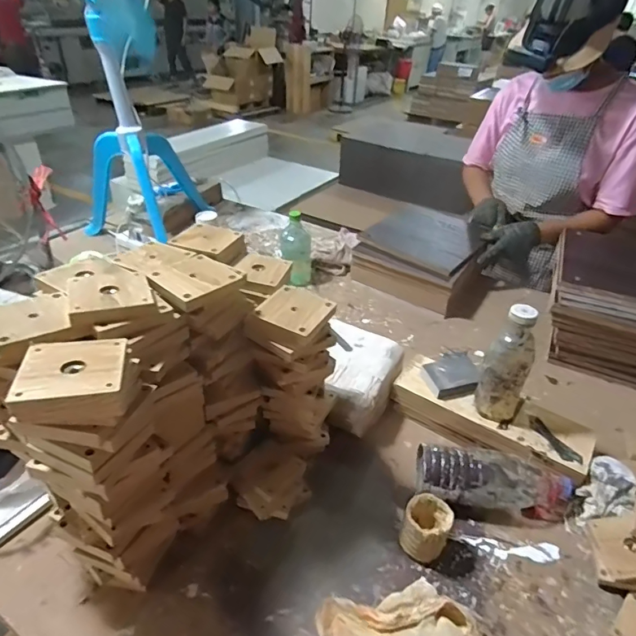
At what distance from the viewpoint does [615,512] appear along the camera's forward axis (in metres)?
0.687

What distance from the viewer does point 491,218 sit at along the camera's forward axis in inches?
49.68

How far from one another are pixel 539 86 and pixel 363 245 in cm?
65.0

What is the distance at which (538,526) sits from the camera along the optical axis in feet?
2.336

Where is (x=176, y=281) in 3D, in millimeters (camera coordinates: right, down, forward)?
(-167, -43, 528)

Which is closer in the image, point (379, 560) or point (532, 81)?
point (379, 560)

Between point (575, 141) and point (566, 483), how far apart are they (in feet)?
2.925

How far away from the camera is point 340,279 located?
127.6 centimetres

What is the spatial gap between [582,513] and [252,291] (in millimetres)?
623

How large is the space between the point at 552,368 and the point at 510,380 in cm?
35.6

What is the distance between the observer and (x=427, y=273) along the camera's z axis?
113.8 centimetres

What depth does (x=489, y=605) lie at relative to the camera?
0.615 meters

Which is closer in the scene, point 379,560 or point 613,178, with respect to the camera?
point 379,560

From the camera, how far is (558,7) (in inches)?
37.92

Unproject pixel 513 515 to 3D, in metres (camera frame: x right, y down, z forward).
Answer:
(0.310, 0.314, 0.712)

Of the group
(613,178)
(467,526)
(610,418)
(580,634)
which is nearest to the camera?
(580,634)

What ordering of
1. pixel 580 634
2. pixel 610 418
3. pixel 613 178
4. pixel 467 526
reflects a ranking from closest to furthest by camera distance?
pixel 580 634
pixel 467 526
pixel 610 418
pixel 613 178

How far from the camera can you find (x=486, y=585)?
636mm

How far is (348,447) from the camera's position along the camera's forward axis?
811mm

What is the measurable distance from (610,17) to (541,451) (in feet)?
3.105

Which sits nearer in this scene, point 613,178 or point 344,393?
point 344,393

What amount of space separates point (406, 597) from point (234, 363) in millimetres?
380

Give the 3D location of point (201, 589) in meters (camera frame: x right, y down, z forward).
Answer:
(-0.155, 0.362, 0.598)
